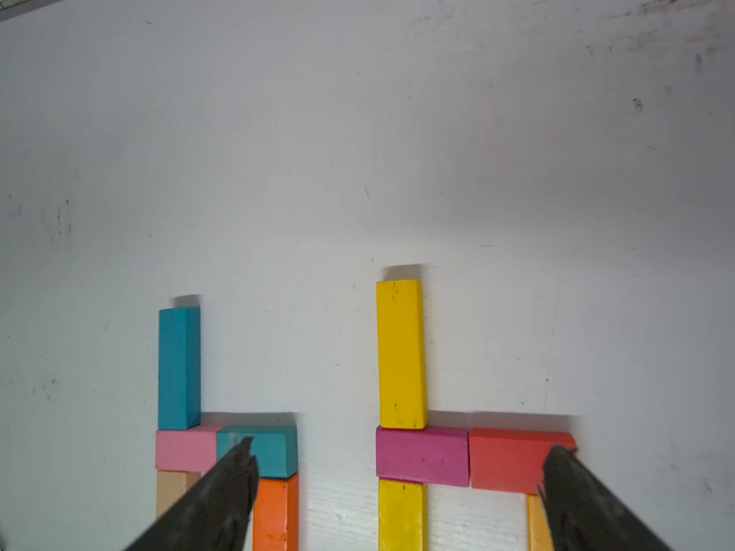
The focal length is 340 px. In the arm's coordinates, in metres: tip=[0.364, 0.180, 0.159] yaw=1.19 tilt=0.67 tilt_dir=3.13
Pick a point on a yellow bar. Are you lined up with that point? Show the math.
Yellow bar: pixel (399, 294)
Where the gripper would land if lowered straight down: (453, 385)
Error right in the picture: about -0.032 m
Error up in the picture: about 0.056 m
Picture right, in the arm's axes = (cos(yaw), sin(yaw)) = (cos(1.19), sin(1.19)) = (0.372, 0.928)
Picture up, in the arm's axes = (-sin(yaw), cos(yaw)) = (-0.928, 0.372)
Move = error right * picture right + error up * picture up = -0.032 * (0.372, 0.928) + 0.056 * (-0.928, 0.372) = (-0.064, -0.009) m
New position = tip + move = (0.364, 0.180) + (-0.064, -0.009) = (0.300, 0.171) m
Length of the move = sqrt((-0.064)^2 + (-0.009)^2) = 0.065 m
Lined up (within 0.02 m)? 0.065 >= 0.02, so no
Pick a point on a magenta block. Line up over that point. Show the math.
Magenta block: pixel (420, 455)
Where the gripper would land if lowered straight down: (453, 385)
Error right in the picture: about -0.020 m
Error up in the picture: about -0.039 m
Picture right, in the arm's axes = (cos(yaw), sin(yaw)) = (cos(1.19), sin(1.19)) = (0.372, 0.928)
Picture up, in the arm's axes = (-sin(yaw), cos(yaw)) = (-0.928, 0.372)
Move = error right * picture right + error up * picture up = -0.020 * (0.372, 0.928) + (-0.039) * (-0.928, 0.372) = (0.029, -0.033) m
New position = tip + move = (0.364, 0.180) + (0.029, -0.033) = (0.393, 0.147) m
Length of the move = sqrt(0.029^2 + (-0.033)^2) = 0.044 m
Already lined up (within 0.02 m)? 0.044 >= 0.02, so no
